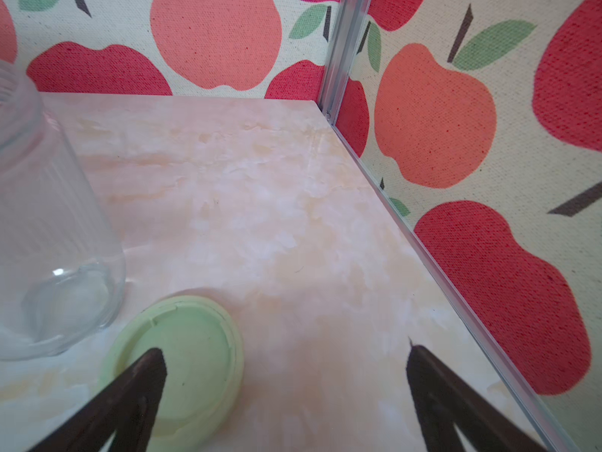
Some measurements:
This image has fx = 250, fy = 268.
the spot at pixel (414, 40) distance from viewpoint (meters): 0.343
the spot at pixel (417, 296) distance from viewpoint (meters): 0.232
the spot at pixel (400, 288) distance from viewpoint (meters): 0.234
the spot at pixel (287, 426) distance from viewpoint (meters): 0.151
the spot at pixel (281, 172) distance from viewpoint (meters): 0.300
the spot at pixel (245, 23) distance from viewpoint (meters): 0.371
